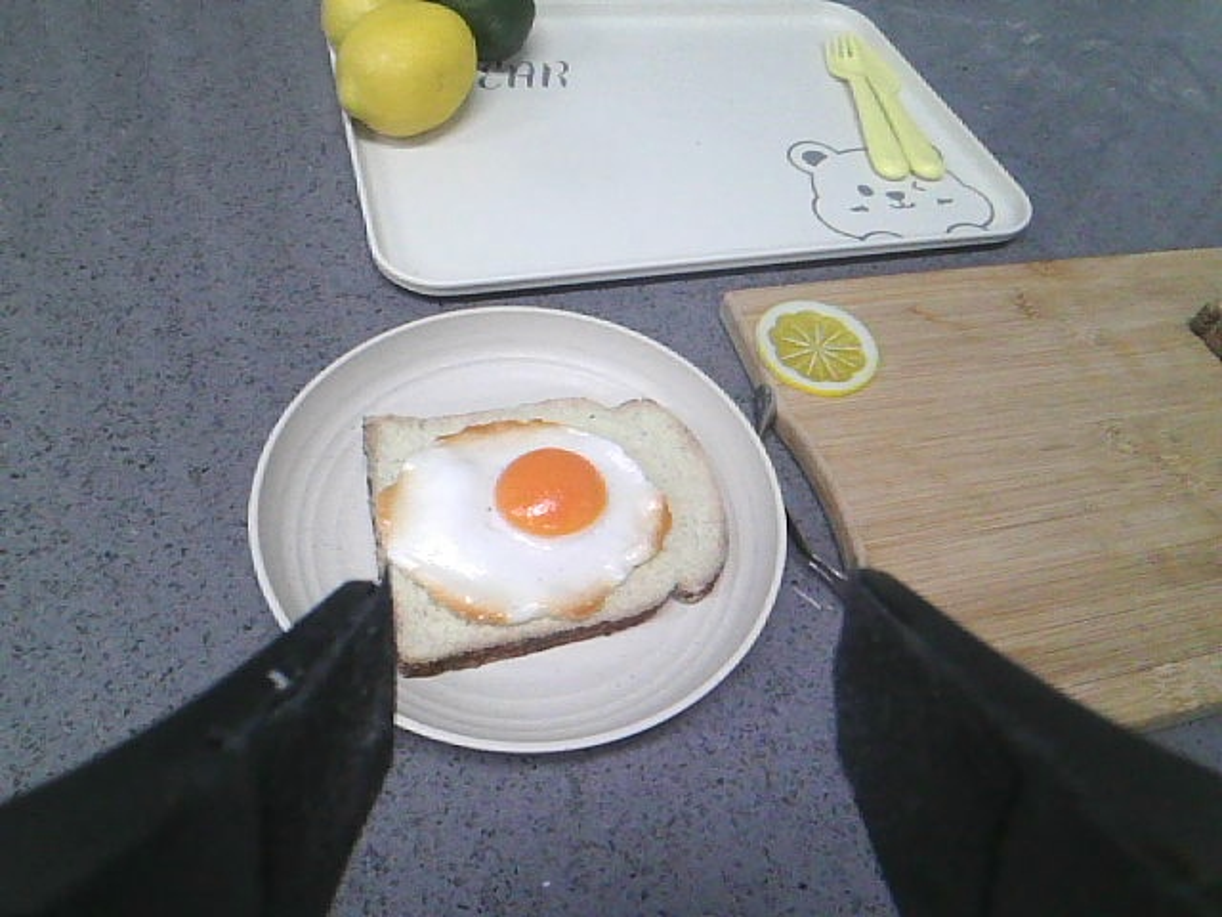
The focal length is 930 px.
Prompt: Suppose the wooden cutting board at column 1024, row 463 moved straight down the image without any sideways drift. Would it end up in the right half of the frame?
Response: yes

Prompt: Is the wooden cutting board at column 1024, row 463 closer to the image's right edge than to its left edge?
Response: yes

